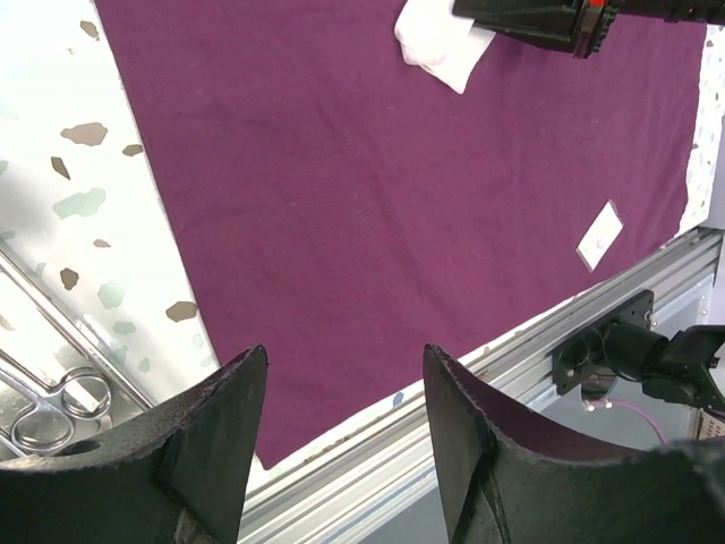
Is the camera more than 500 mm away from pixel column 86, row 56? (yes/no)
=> no
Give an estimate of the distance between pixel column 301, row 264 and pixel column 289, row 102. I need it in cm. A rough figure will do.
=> About 11 cm.
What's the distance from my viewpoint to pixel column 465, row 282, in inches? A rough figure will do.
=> Estimated at 16 in.
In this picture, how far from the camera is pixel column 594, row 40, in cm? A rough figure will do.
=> Roughly 29 cm from the viewpoint.
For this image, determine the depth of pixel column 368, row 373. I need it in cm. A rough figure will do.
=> It's roughly 38 cm from the lens.
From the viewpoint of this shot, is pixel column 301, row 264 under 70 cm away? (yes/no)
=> yes
